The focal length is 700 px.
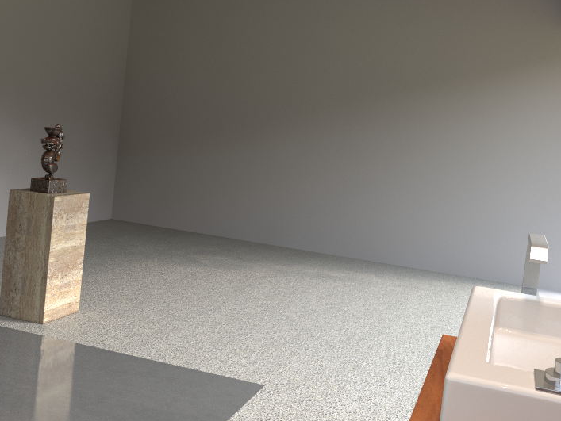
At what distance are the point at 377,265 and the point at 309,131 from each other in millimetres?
1480

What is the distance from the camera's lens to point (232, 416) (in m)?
2.94

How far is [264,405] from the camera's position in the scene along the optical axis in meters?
3.09

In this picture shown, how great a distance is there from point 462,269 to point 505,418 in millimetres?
5701

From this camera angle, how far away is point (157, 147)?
7486mm

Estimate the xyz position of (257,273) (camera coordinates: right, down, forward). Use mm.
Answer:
(-184, 509, 5716)

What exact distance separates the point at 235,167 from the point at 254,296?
2509mm

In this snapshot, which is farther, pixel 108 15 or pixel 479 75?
pixel 108 15

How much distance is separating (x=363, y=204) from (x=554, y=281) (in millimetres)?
1866

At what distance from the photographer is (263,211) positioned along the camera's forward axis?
7162 millimetres

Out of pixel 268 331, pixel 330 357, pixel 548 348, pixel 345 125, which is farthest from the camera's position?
pixel 345 125

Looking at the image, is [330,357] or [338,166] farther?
[338,166]

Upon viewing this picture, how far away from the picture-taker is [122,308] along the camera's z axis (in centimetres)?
433

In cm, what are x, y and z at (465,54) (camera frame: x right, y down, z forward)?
(171, -145, 641)

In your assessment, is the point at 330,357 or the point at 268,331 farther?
the point at 268,331

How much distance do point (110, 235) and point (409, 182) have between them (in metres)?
2.88

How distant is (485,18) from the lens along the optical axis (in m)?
6.33

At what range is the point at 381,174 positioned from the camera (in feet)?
22.1

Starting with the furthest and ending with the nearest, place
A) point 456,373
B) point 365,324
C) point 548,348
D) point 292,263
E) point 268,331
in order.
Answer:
point 292,263 > point 365,324 > point 268,331 > point 548,348 > point 456,373

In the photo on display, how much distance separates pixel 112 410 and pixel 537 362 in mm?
1911

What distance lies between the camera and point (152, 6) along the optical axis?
24.2 ft

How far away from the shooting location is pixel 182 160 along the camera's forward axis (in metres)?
7.41

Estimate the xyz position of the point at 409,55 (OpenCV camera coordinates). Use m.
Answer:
(1.23, -1.47, 6.57)
